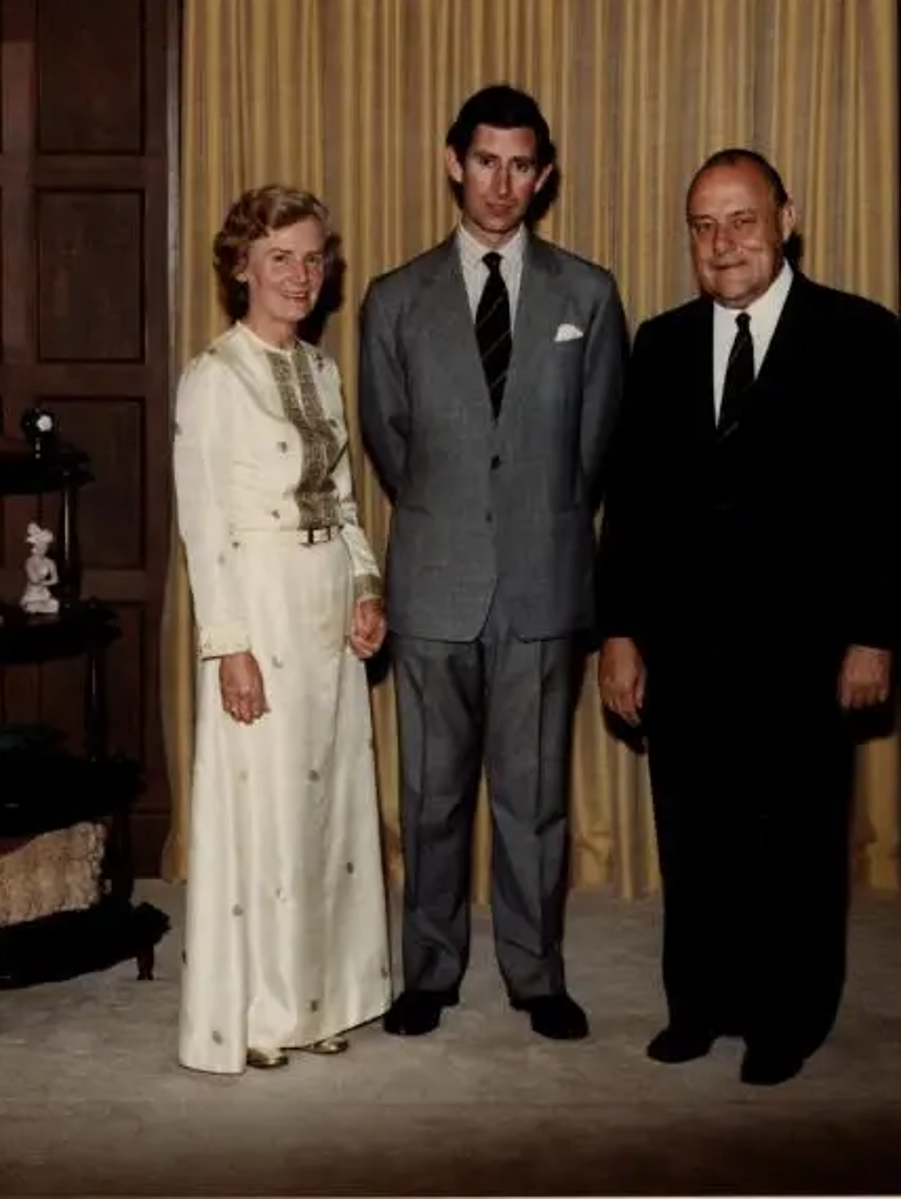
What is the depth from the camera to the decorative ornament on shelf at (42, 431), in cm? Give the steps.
Edges: (39, 406), (39, 456)
True size parallel to the image plane ~ 11.2 cm
Apparent size = 456 - 406 = 50 px
Focal length ~ 1840 px
Depth = focal length * true size / apparent size = 1840 * 11.2 / 50 = 412.2 cm
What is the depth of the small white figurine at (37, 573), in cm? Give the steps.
Edges: (37, 522), (32, 614)
True size parallel to the image plane ~ 20.6 cm
Apparent size = sqrt((37 - 32)**2 + (614 - 522)**2) = 92 px
Depth = focal length * true size / apparent size = 1840 * 20.6 / 92 = 412.0 cm
